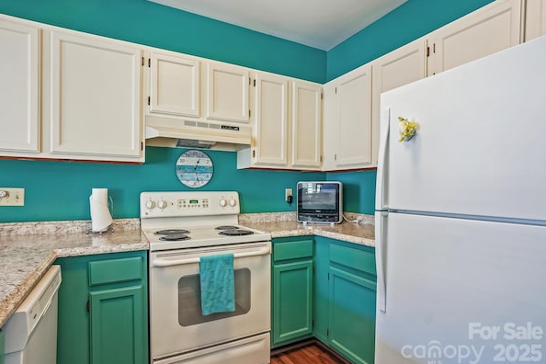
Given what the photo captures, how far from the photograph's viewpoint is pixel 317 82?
2990 millimetres

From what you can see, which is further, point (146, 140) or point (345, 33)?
point (345, 33)

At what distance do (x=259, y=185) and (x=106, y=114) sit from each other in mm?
1328

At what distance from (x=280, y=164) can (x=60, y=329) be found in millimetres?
1733

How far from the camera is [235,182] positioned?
2.54m

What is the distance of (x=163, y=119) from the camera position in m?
1.97

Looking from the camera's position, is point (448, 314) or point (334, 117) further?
point (334, 117)

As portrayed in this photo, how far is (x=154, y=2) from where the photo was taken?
2226 mm

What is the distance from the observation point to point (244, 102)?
2.27 metres

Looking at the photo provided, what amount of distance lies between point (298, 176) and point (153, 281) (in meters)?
1.66

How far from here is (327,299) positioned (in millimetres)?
2095

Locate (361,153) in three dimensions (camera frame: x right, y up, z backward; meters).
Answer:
(0.67, 0.22, -2.22)

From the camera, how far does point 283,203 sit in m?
2.77

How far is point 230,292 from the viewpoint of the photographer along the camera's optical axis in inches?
69.8

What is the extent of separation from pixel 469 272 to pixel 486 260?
0.27 feet

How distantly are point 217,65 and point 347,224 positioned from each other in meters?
1.63

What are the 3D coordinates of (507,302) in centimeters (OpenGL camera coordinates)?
(79, -41, -100)

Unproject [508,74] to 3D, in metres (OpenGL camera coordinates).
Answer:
(0.79, 0.36, -0.99)

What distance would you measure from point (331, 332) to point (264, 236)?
84cm

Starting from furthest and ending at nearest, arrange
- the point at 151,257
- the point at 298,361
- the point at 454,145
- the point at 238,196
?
the point at 238,196 → the point at 298,361 → the point at 151,257 → the point at 454,145

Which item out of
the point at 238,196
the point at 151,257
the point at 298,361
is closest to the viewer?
the point at 151,257

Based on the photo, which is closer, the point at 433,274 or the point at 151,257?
the point at 433,274

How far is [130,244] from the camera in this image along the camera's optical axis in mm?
1594
